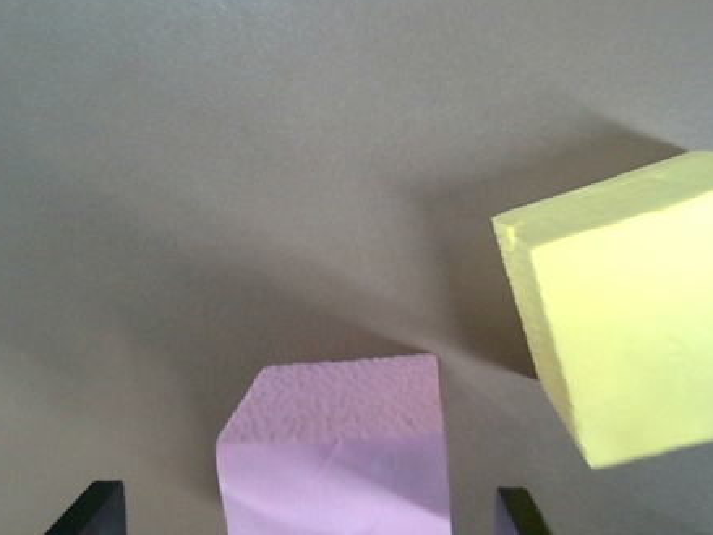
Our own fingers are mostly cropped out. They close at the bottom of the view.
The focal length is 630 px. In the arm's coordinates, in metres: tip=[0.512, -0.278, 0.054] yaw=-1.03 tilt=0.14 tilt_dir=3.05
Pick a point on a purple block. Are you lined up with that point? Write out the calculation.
Purple block: at (333, 446)
Spot straight below the gripper: (310, 520)
Offset right in the picture ~ 0.007 m
Offset up in the picture ~ 0.023 m
Picture right, in the arm's axes = (cos(yaw), sin(yaw)) = (cos(-1.03), sin(-1.03)) = (0.515, -0.857)
Picture up, in the arm's axes = (-sin(yaw), cos(yaw)) = (0.857, 0.515)
Move = offset right * picture right + offset up * picture up = 0.007 * (0.515, -0.857) + 0.023 * (0.857, 0.515) = (0.023, 0.006) m
New position = tip + move = (0.512, -0.278) + (0.023, 0.006) = (0.535, -0.272) m
Length of the move = sqrt(0.023**2 + 0.006**2) = 0.024 m
Lined up (within 0.02 m)? 0.024 >= 0.02, so no
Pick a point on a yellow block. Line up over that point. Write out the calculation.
Yellow block: at (674, 282)
Spot straight below the gripper: (310, 520)
Offset right in the picture ~ 0.085 m
Offset up in the picture ~ 0.064 m
Picture right, in the arm's axes = (cos(yaw), sin(yaw)) = (cos(-1.03), sin(-1.03)) = (0.515, -0.857)
Picture up, in the arm's axes = (-sin(yaw), cos(yaw)) = (0.857, 0.515)
Move = offset right * picture right + offset up * picture up = 0.085 * (0.515, -0.857) + 0.064 * (0.857, 0.515) = (0.099, -0.040) m
New position = tip + move = (0.512, -0.278) + (0.099, -0.040) = (0.611, -0.318) m
Length of the move = sqrt(0.099**2 + (-0.040)**2) = 0.107 m
Lined up to begin with (within 0.02 m)? 0.107 >= 0.02, so no
